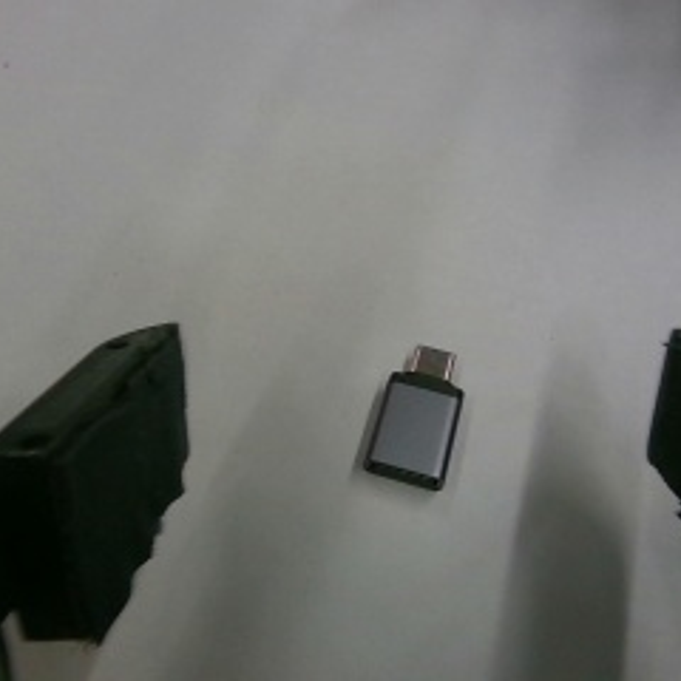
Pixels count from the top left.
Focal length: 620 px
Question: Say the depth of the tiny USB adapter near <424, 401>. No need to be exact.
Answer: 11 centimetres

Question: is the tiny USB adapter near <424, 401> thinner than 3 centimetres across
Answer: yes

